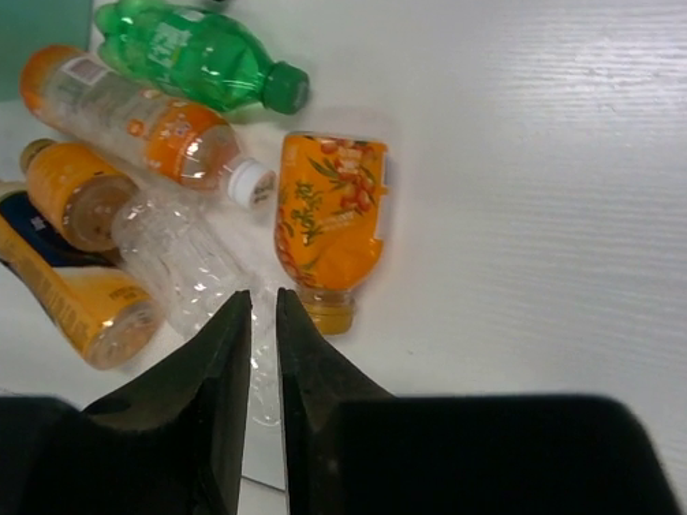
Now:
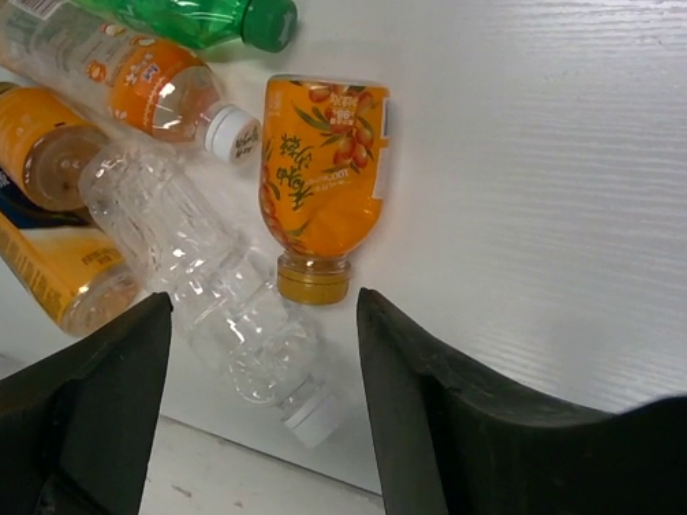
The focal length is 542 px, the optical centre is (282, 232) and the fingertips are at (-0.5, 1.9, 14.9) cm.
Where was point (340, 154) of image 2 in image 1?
[346, 198]
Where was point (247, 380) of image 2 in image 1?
[259, 403]
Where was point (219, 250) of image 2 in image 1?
[236, 286]
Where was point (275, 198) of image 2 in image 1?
[289, 236]
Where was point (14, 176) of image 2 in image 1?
[53, 219]
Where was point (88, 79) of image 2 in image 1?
[127, 134]
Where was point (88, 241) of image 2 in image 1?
[114, 279]
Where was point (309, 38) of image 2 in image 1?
[318, 104]
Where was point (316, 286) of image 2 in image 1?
[323, 316]
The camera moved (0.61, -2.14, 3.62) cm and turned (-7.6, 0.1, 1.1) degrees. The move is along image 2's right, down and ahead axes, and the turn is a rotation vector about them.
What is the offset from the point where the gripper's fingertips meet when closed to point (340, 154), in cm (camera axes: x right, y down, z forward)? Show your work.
Match in image 1: (346, 198)
Lens distortion: small
Corrected for the turn = (346, 198) rotated by (7.6, -0.1, -1.1) degrees = (345, 124)
Shift in y = 124 - 154 = -30 px
Pixels from centre = 124 - 232 = -108 px
Depth = (focal length * move down - pixels from centre * move ahead) / shift = (542 * (-2.14) - (-108) * 3.62) / (-30) = (-1159.88 - (-390.96)) / (-30) = -768.92 / (-30) = 25.6 cm
Right of the camera = (x - centre x) * depth / focal length = (340 - 282) * 25.6 / 542 = 2.7 cm
Down from the camera = (y - centre y) * depth / focal length = (154 - 232) * 25.6 / 542 = -3.7 cm
From the fingertips = (right, down, depth) - fingertips = (2.7, -3.7, 25.6) - (-0.5, 1.9, 14.9) = (3.2, -5.6, 10.7) cm
Would the fingertips close on that exact spot? no
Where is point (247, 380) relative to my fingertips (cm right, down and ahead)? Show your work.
Match in image 1: (259, 403)
Lens distortion: small
Corrected for the turn = (259, 403) rotated by (7.6, -0.1, -1.1) degrees = (261, 327)
Shift in y = 327 - 380 = -53 px
Pixels from centre = 327 - 232 = 95 px
Depth = (focal length * move down - pixels from centre * move ahead) / shift = (542 * (-2.14) - 95 * 3.62) / (-53) = (-1159.88 - 343.9) / (-53) = -1503.78 / (-53) = 28.4 cm
Right of the camera = (x - centre x) * depth / focal length = (247 - 282) * 28.4 / 542 = -1.8 cm
Down from the camera = (y - centre y) * depth / focal length = (380 - 232) * 28.4 / 542 = 7.8 cm
From the fingertips = (right, down, depth) - fingertips = (-1.8, 7.8, 28.4) - (-0.5, 1.9, 14.9) = (-1.3, 5.9, 13.5) cm
Would the fingertips close on that exact spot? no
